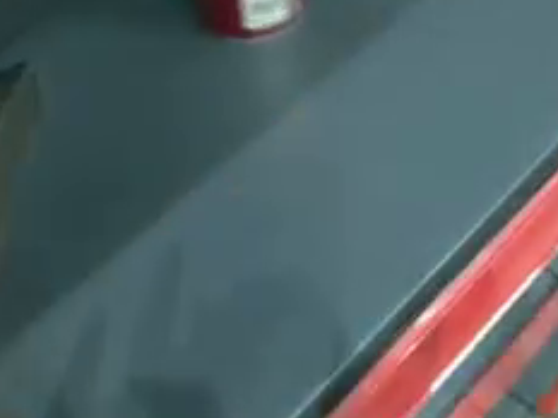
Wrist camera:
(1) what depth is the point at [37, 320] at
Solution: 15.0 in
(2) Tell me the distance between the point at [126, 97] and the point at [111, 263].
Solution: 4.0 in
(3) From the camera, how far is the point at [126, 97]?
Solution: 17.4 in
